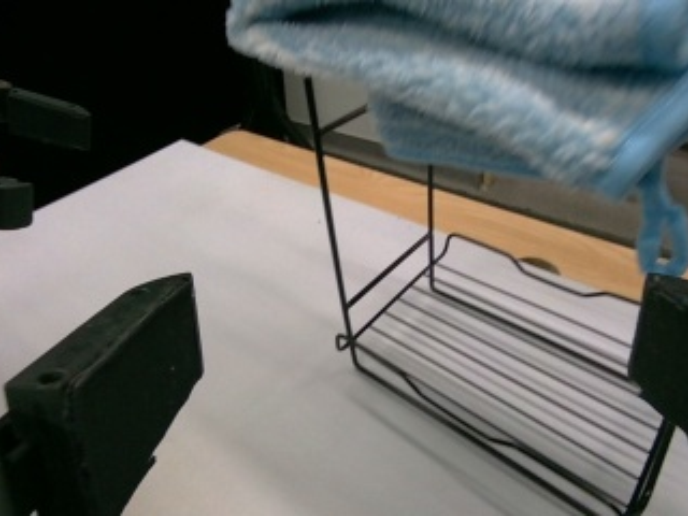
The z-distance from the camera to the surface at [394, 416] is 326 millimeters.
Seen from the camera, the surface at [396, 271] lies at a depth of 441 millimeters.
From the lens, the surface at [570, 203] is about 1529 millimeters away.
